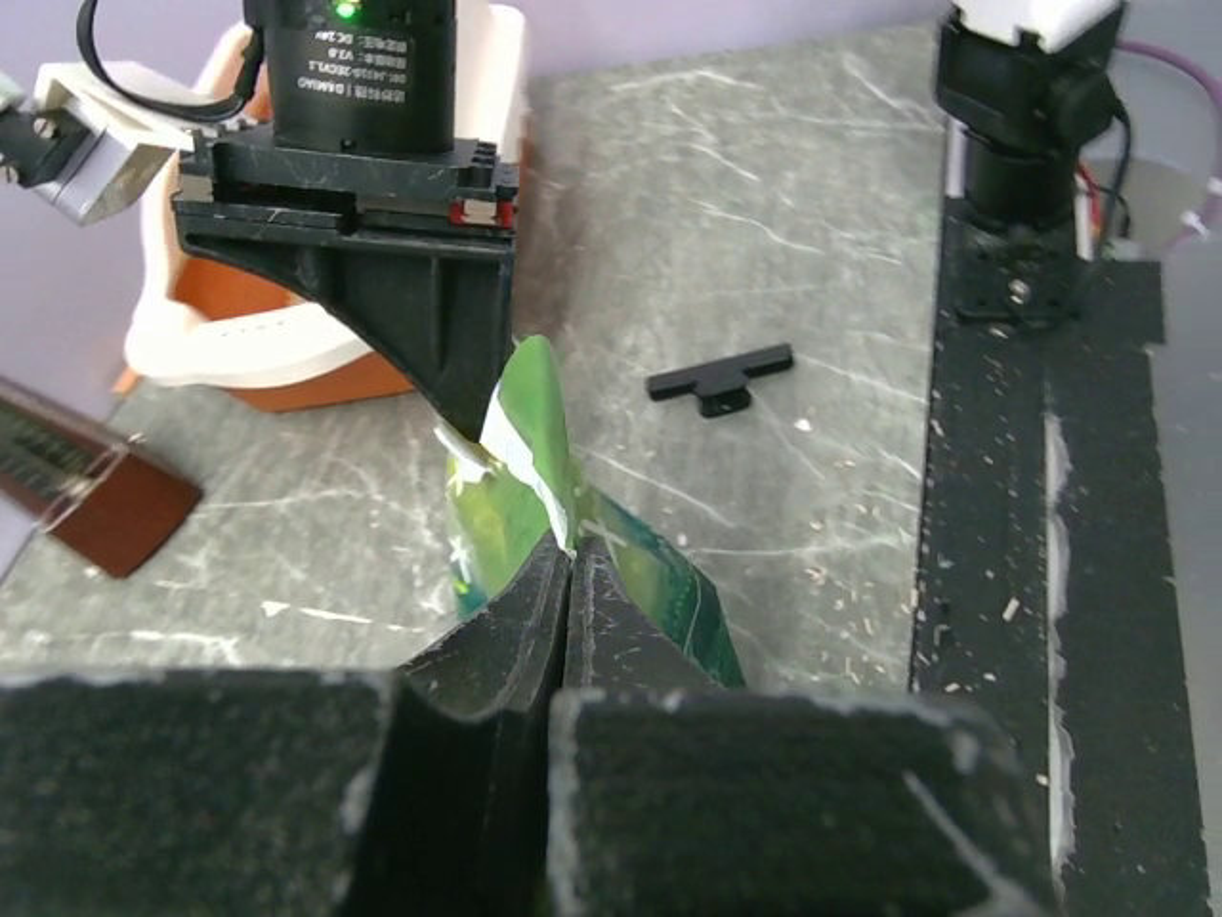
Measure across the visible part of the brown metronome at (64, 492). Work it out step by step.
Physical size ≈ 8.4 cm
Edge pixels: (40, 529), (107, 428)
Apparent size = √((107 - 40)² + (529 - 428)²) = 121 px
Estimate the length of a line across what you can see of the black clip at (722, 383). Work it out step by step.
Physical size ≈ 3.7 cm
Edge pixels: (717, 362), (730, 414)
Apparent size = √((730 - 717)² + (414 - 362)²) = 54 px
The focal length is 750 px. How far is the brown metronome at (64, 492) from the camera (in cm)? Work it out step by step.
Depth = focal length · physical size / apparent size = 750 · 8.4 / 121 = 52.1 cm
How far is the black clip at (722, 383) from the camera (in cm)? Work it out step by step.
Depth = focal length · physical size / apparent size = 750 · 3.7 / 54 = 51.4 cm
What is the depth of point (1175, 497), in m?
0.383
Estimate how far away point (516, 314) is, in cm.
60.7
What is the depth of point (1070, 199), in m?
0.465
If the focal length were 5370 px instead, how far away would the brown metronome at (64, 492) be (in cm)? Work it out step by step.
Depth = focal length · physical size / apparent size = 5370 · 8.4 / 121 = 372.8 cm
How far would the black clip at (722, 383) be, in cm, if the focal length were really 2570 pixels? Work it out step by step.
Depth = focal length · physical size / apparent size = 2570 · 3.7 / 54 = 176.1 cm
